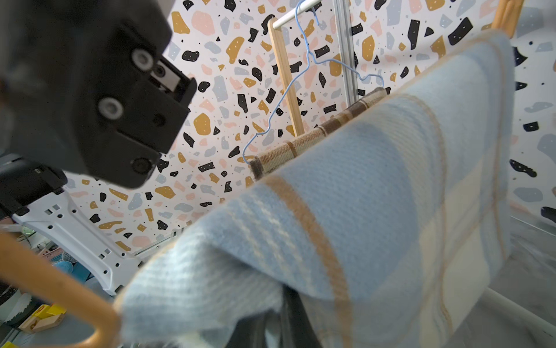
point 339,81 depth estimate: 71 cm
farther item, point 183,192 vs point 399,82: Point 183,192
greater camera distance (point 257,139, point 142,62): Point 257,139
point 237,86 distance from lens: 63 cm
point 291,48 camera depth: 63 cm
